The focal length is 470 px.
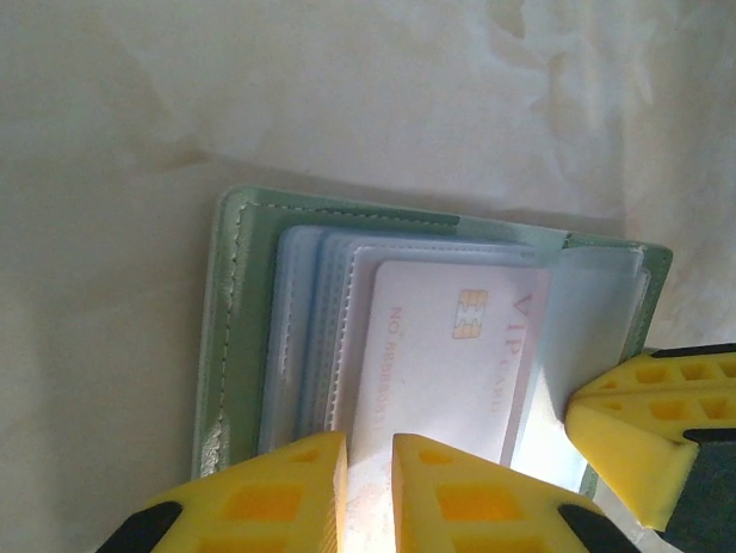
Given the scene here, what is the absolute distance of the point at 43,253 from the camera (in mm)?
70

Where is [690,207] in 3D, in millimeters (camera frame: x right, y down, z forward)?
(133, -29, 193)

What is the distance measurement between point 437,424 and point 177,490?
0.194ft

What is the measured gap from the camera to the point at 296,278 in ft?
0.278

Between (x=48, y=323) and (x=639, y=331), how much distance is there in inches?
7.10

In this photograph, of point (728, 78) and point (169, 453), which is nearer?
point (169, 453)

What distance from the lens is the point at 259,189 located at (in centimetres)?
8.4

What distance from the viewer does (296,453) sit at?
0.080m

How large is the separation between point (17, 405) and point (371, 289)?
6.1 cm

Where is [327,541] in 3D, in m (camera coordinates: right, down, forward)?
(-0.006, 0.036, 0.063)

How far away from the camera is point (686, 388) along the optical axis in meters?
0.144

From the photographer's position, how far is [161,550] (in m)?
0.053

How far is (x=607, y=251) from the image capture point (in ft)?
0.480

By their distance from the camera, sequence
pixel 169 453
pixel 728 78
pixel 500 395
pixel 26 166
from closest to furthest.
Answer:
pixel 26 166 < pixel 169 453 < pixel 500 395 < pixel 728 78

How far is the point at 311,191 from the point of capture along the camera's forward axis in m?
0.094

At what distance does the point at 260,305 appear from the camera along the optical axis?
0.087 m

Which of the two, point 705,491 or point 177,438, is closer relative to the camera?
point 177,438

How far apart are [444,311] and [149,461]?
6.4 cm

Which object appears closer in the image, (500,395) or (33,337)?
(33,337)

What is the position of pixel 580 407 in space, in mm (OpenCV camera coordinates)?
(69, 43, 152)

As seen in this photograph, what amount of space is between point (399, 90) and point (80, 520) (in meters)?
0.102

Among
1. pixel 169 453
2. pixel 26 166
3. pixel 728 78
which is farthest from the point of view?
pixel 728 78

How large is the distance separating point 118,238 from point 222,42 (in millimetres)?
37
